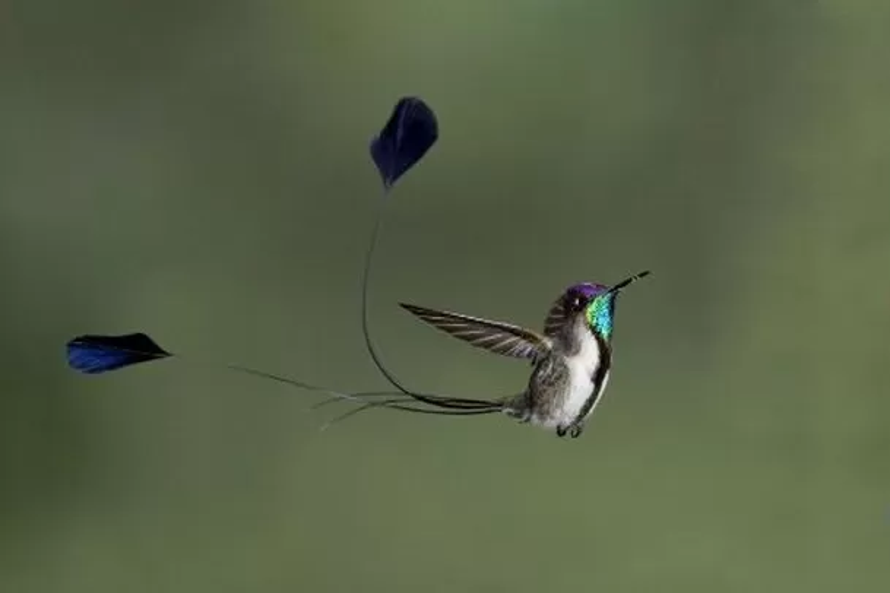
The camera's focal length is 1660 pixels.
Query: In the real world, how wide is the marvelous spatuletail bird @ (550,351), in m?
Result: 0.09
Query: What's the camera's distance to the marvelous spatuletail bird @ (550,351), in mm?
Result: 511
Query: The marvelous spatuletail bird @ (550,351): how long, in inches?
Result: 6
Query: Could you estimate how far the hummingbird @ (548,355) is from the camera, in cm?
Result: 51
